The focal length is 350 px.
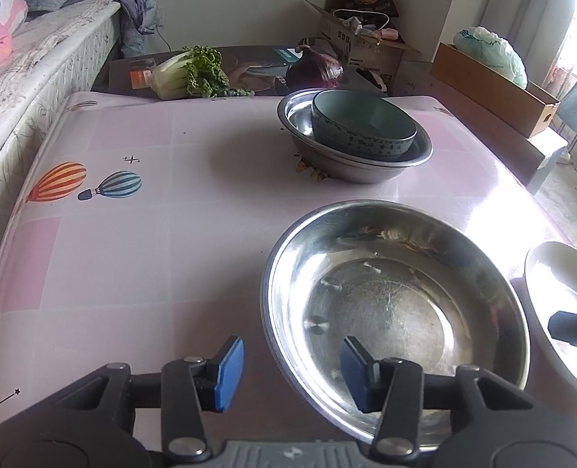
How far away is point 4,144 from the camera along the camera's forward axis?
0.38 metres

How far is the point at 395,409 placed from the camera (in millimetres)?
70

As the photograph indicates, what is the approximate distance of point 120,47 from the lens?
4.401 ft

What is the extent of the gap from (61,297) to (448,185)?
0.41 m

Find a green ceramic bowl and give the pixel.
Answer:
[364, 127]

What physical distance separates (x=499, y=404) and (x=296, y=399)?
149mm

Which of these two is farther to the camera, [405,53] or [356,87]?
[405,53]

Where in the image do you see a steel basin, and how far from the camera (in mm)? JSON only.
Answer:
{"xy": [354, 167], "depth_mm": 326}

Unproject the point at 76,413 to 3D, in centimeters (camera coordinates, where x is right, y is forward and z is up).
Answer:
(-4.8, 6.0, -3.9)

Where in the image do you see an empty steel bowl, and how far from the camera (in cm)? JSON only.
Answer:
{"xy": [397, 313], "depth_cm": 24.9}

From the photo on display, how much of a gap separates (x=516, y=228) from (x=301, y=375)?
0.33 m

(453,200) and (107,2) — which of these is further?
(107,2)

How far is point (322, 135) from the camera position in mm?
336

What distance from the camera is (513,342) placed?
213 mm

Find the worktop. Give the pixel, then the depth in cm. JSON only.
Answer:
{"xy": [156, 233], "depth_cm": 27.4}

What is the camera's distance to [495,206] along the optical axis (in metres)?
0.38

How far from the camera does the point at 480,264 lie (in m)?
0.26

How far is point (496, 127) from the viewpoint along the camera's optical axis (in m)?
0.87

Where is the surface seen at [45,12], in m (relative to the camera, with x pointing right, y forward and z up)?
(-0.817, 0.796, 0.777)

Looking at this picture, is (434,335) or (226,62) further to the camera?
(226,62)

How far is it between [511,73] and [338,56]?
3.038 ft
